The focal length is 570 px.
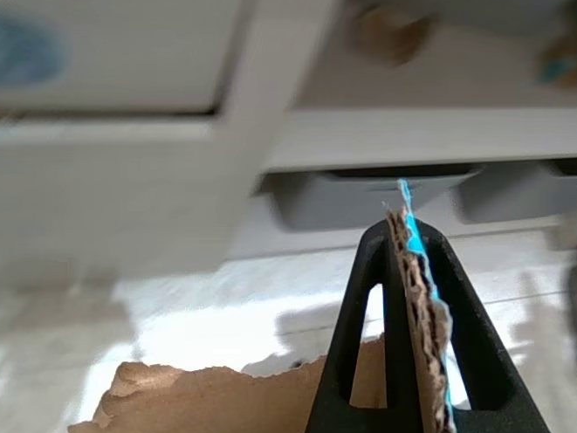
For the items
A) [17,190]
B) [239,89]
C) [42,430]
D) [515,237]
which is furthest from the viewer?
[515,237]

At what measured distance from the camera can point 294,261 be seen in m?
1.061

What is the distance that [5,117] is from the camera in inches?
18.47

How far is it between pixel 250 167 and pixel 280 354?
52.2 cm

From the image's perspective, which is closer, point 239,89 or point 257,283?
point 239,89

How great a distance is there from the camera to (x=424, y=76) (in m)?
0.713

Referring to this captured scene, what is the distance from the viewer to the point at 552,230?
1.194 meters

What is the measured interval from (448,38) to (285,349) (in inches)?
23.17

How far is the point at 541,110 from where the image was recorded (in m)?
0.738

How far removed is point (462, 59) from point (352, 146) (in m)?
0.209

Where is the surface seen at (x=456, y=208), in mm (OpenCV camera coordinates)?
(340, -17, 1120)

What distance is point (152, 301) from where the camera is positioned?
990 millimetres

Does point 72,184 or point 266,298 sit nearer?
point 72,184

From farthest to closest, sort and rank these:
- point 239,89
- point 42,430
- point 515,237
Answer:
point 515,237 → point 42,430 → point 239,89

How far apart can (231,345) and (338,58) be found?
539 millimetres

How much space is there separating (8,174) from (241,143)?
20.7 cm

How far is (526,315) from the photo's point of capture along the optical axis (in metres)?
1.144

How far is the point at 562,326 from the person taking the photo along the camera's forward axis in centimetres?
115.3

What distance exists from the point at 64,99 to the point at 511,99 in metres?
0.543

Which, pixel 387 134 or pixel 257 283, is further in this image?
pixel 257 283

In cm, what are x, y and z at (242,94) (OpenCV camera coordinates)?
(-3.3, -9.1, 44.3)

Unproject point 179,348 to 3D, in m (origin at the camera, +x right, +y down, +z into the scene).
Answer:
(-0.183, 0.227, 0.977)

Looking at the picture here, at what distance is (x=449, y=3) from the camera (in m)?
0.696
